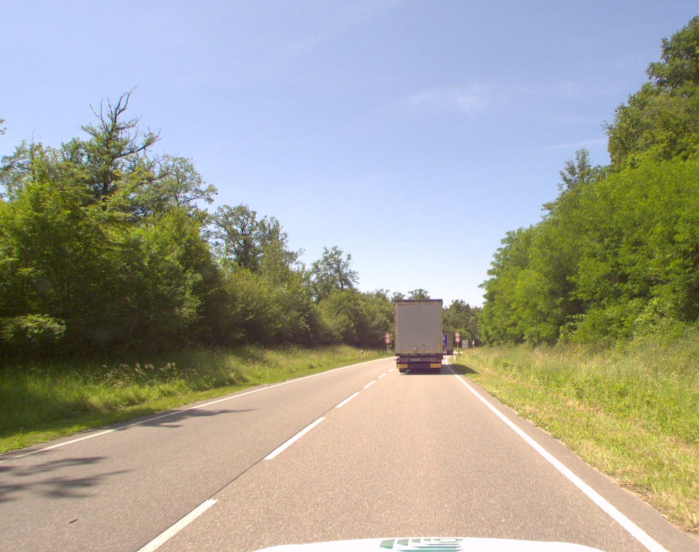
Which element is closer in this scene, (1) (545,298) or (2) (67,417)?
(2) (67,417)

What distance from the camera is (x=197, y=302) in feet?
101

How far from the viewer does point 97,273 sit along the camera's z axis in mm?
23112

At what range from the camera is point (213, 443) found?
27.6 feet

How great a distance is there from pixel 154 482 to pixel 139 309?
1965cm

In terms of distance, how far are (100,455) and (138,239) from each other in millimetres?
18056

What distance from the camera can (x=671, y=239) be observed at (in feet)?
54.4

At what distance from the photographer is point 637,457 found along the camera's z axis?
595 cm

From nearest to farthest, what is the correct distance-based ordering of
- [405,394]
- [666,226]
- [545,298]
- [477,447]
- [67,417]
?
[477,447] < [67,417] < [405,394] < [666,226] < [545,298]

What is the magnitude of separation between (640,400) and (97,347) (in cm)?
2078

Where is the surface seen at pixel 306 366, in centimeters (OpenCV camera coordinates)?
(-298, 657, 3742)

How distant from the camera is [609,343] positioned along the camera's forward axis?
21.6 metres

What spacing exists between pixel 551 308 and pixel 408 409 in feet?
66.5

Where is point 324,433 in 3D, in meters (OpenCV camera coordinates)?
(-0.42, 2.73, 8.82)

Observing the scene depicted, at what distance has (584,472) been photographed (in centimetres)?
552

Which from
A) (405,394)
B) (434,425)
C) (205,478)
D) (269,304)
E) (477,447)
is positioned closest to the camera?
(205,478)

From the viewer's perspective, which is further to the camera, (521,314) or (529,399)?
(521,314)

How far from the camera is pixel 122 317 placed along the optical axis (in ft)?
82.2

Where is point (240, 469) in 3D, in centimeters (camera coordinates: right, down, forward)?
(-135, 243, 649)

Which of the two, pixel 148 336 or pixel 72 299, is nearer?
pixel 72 299

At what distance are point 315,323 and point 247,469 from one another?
54476 millimetres

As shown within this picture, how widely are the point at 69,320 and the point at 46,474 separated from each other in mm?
14561

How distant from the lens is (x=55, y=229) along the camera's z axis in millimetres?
20908
